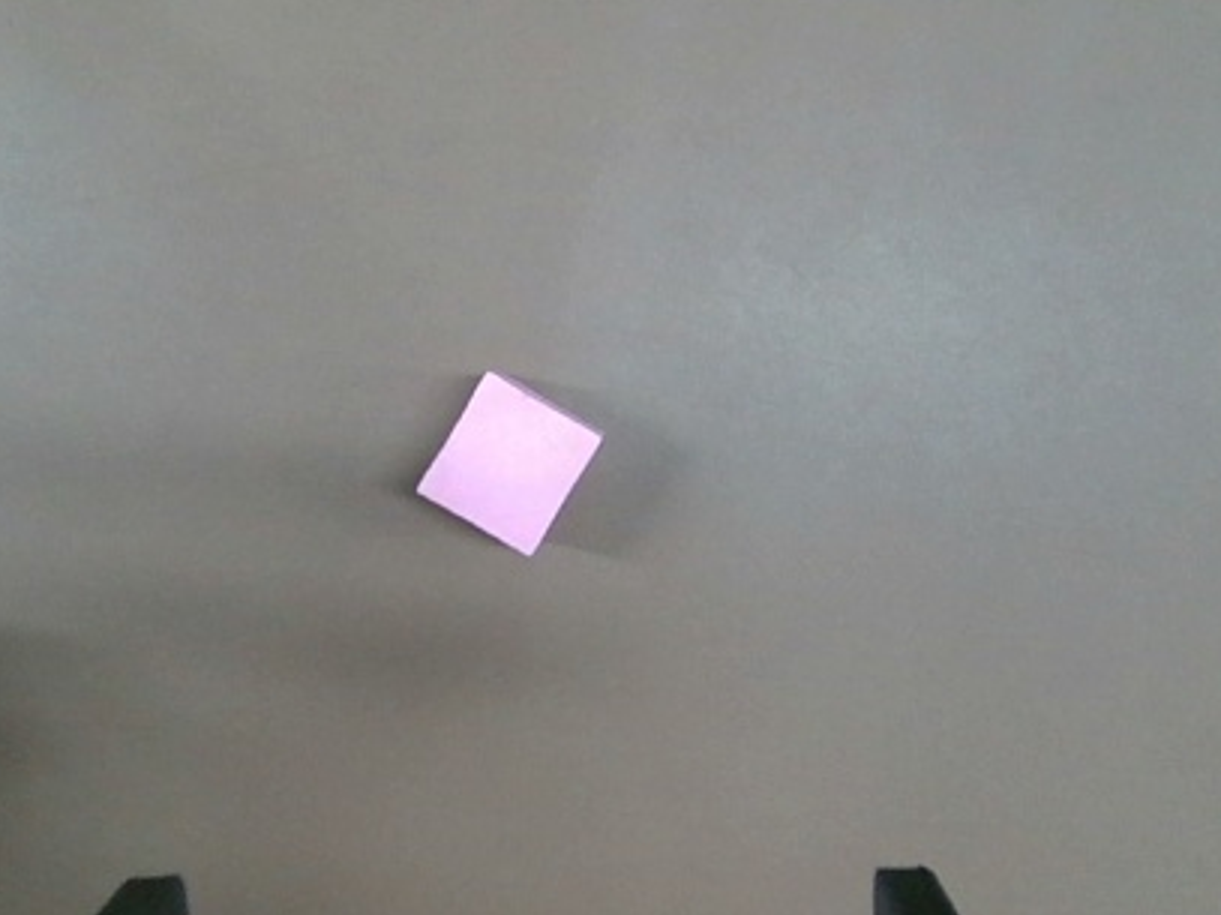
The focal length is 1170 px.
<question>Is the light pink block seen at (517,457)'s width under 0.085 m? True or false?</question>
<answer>true</answer>
